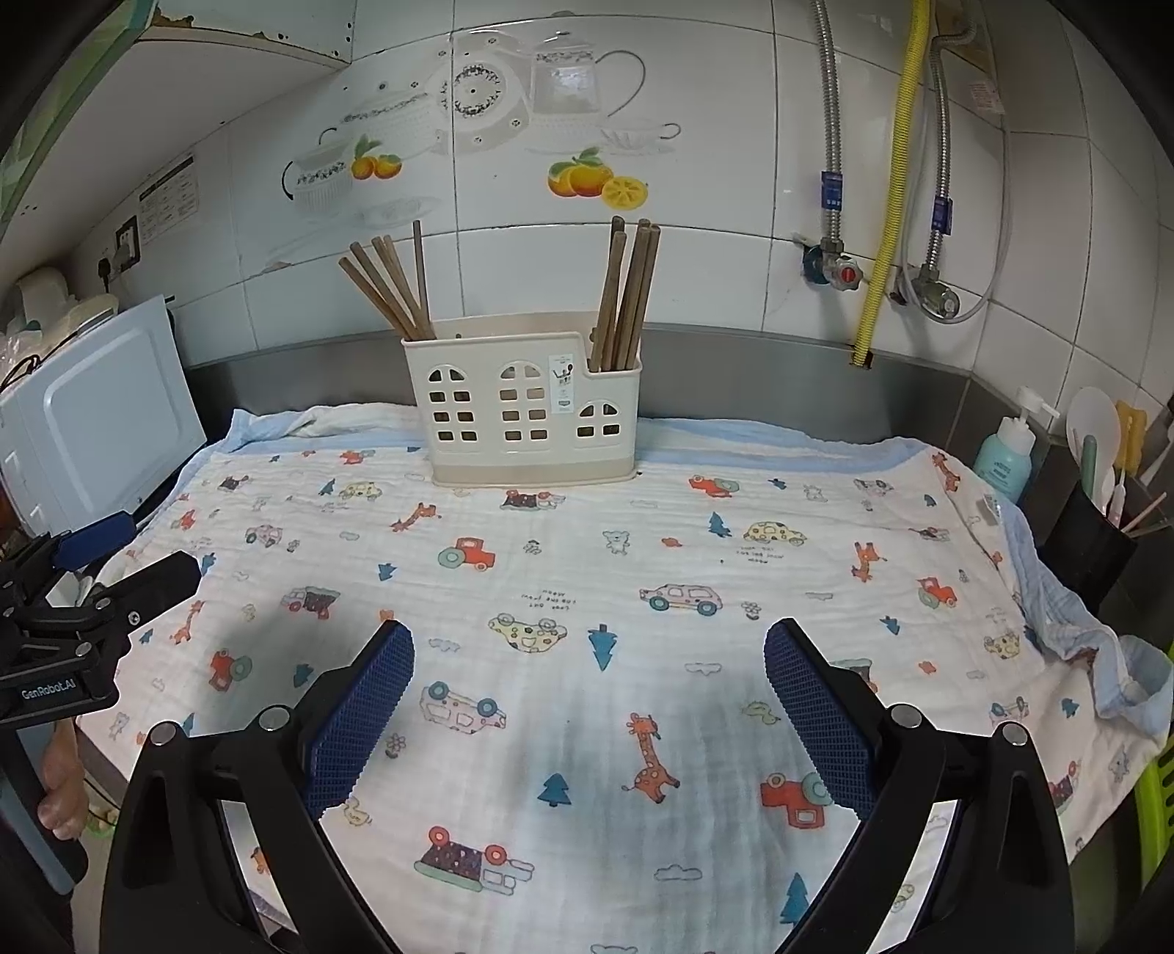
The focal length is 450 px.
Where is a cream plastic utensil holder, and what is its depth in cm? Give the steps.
Location: (507, 415)
Endpoints: (419, 407), (637, 393)
Apparent size = sqrt((637 - 419)^2 + (407 - 393)^2) = 218 px
Physical size ≈ 18.7 cm
Depth = focal length * physical size / apparent size = 450 * 18.7 / 218 = 38.6 cm
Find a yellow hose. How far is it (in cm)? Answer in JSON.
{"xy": [870, 319], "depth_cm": 40.3}
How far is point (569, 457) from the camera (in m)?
0.395
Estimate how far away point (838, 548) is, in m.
0.333
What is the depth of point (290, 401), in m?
0.509
